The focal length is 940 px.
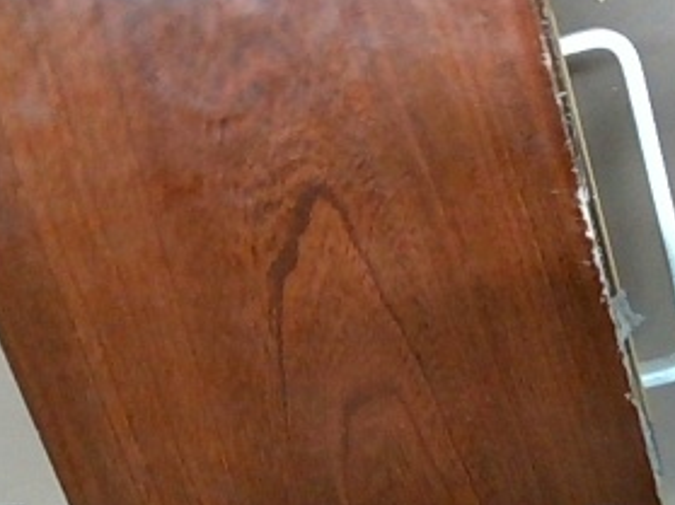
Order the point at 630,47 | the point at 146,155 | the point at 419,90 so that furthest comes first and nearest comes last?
the point at 630,47 > the point at 146,155 > the point at 419,90

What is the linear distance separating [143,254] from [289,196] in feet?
0.222

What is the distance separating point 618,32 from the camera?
52.7 centimetres

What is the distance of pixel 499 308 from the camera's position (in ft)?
1.224

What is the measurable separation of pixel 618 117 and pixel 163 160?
0.957 ft

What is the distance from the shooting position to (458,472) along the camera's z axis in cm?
40.1

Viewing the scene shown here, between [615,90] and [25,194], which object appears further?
[615,90]

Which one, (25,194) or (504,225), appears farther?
(25,194)

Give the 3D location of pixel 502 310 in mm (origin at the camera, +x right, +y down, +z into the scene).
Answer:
(65, 23, 373)

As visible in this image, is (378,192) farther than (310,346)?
No

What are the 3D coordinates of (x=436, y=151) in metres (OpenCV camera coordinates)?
(0.038, -0.039, 0.355)

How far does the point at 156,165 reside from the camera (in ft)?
1.235

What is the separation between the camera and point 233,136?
36.7 centimetres

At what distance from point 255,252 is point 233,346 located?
0.144 feet

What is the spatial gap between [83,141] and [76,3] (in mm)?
55

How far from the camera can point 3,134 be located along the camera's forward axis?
1.256ft

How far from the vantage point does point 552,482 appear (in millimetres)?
395

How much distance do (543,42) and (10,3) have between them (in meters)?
0.206

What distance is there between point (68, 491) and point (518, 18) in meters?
0.289

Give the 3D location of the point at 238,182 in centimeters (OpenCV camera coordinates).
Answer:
(-3.9, -2.8, 37.3)

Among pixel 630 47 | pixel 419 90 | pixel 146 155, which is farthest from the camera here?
pixel 630 47

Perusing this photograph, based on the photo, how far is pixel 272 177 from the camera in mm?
370

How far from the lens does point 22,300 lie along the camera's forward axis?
1.338 ft
